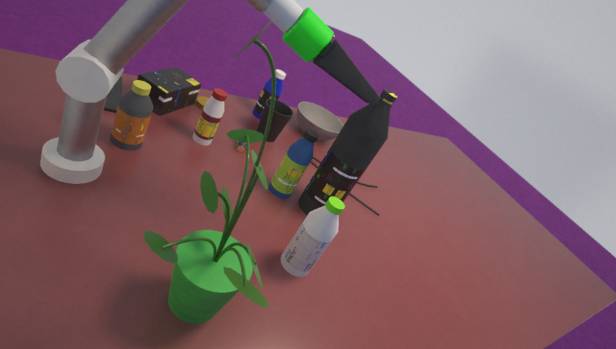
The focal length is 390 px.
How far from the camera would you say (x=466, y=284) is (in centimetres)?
94.2

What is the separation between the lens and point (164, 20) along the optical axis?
51.5 cm

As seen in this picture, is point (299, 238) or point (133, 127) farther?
point (133, 127)

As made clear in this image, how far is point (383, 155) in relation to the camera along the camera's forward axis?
1.330 m

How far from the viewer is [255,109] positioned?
3.607ft

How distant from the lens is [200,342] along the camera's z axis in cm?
51.8

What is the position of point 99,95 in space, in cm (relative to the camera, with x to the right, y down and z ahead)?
(-29.0, -11.0, 54.5)

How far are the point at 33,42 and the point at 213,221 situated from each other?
1965 mm

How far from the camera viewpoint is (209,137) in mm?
869

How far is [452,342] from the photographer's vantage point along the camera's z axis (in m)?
0.753

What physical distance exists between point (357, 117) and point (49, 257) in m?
0.541

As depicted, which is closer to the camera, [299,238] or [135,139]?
[299,238]

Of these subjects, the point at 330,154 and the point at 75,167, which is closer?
the point at 75,167

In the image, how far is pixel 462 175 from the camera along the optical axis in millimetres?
1568

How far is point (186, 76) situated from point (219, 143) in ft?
0.637

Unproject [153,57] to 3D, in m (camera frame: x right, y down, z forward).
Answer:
(-0.994, -0.752, 2.529)

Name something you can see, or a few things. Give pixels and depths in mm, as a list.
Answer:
- cup [276, 119]: 980 mm
- bottle [312, 238]: 647 mm

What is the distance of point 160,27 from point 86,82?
12.7 cm
